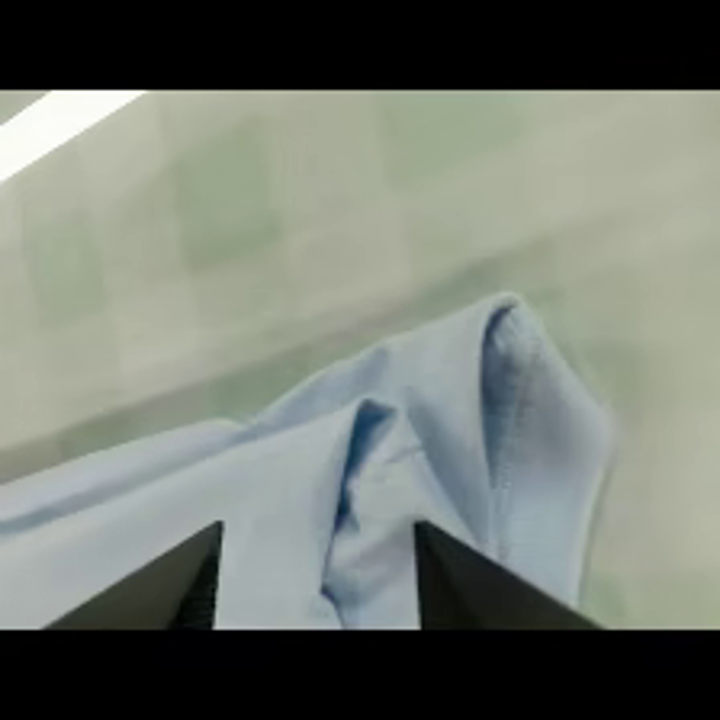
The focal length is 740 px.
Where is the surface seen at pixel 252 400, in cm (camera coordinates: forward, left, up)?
(25.7, 2.1, 0.0)

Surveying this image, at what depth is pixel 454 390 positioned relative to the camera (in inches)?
8.37

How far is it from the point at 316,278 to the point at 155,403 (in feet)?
0.27

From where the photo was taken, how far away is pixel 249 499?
250 mm

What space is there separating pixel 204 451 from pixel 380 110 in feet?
0.42

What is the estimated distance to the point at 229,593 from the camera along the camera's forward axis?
257 millimetres

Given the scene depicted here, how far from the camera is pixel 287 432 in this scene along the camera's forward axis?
244 millimetres

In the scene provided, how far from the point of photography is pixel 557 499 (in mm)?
204

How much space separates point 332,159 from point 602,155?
82 millimetres

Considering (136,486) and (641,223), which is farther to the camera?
(136,486)

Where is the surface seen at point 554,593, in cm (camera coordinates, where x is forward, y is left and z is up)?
(20.6, -6.7, -5.4)

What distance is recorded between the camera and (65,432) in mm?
305

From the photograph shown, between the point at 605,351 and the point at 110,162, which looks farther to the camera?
the point at 110,162

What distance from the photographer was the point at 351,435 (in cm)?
23.0

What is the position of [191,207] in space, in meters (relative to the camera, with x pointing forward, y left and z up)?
(0.264, 0.044, 0.070)

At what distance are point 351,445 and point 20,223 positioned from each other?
177 millimetres

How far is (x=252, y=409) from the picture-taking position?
0.26m

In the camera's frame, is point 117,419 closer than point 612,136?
No

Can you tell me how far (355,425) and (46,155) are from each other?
17.5 cm

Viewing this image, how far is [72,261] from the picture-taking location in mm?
295

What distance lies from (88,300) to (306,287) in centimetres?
10.0
